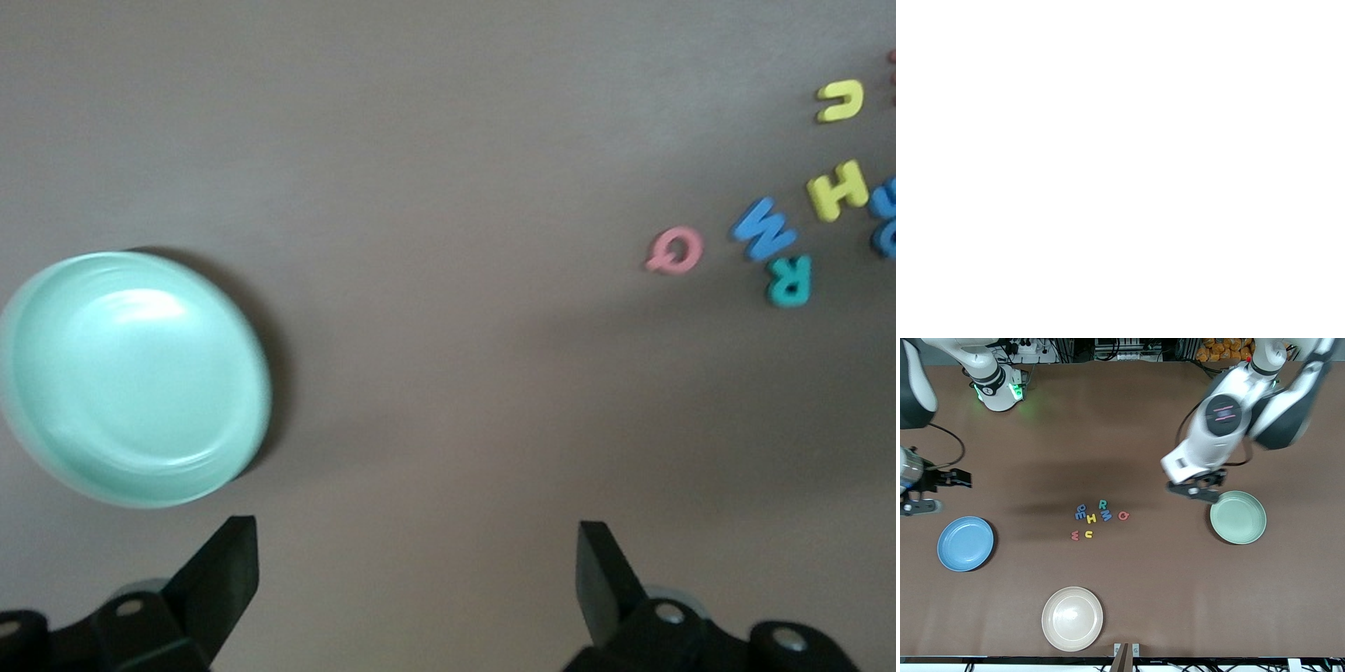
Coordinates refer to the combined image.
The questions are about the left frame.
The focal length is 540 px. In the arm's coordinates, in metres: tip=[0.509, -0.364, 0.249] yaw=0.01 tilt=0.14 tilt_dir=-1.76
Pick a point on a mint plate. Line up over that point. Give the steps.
Mint plate: pixel (133, 378)
Spot straight below the gripper: (448, 349)
Offset right in the image: about -0.246 m
Offset up in the image: about -0.022 m
Image right, in the arm's axes = (cos(yaw), sin(yaw)) = (cos(0.01), sin(0.01)) = (1.000, 0.010)
Image up, in the arm's axes = (-sin(yaw), cos(yaw)) = (-0.010, 1.000)
Move = offset right * image right + offset up * image up = -0.246 * (1.000, 0.010) + (-0.022) * (-0.010, 1.000) = (-0.246, -0.024) m
Target = tip + move = (0.509, -0.364) + (-0.246, -0.024) = (0.263, -0.388) m
Distance to move = sqrt((-0.246)^2 + (-0.024)^2) = 0.247 m
Already lined up (within 0.02 m)? 0.247 >= 0.02, so no
